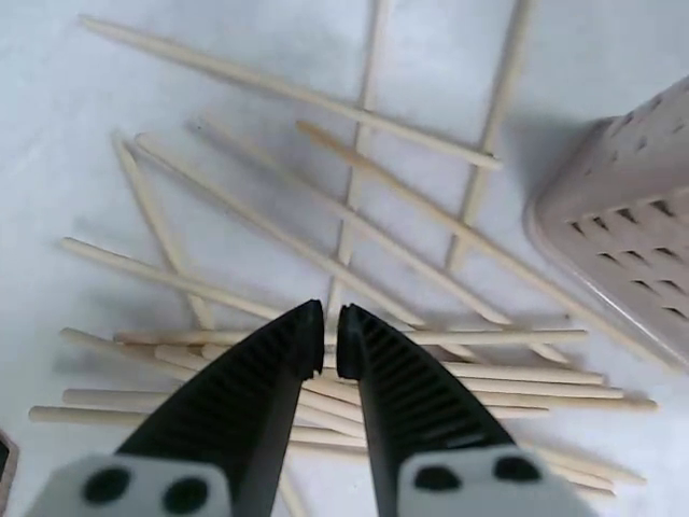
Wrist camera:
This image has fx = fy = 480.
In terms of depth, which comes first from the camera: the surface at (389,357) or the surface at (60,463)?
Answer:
The surface at (389,357) is closer.
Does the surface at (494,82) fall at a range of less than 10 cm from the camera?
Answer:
no
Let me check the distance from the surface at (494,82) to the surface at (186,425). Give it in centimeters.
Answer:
Just about 19.5 cm.
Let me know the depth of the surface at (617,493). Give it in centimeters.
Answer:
It's about 20.7 cm away.
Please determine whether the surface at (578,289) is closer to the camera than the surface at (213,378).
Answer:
no
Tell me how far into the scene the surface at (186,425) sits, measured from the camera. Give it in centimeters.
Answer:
Around 8.8 cm.
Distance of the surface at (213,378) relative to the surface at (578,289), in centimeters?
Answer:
I get 17.0 cm.
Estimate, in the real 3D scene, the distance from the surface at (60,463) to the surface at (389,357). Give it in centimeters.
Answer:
Roughly 16.0 cm in a straight line.
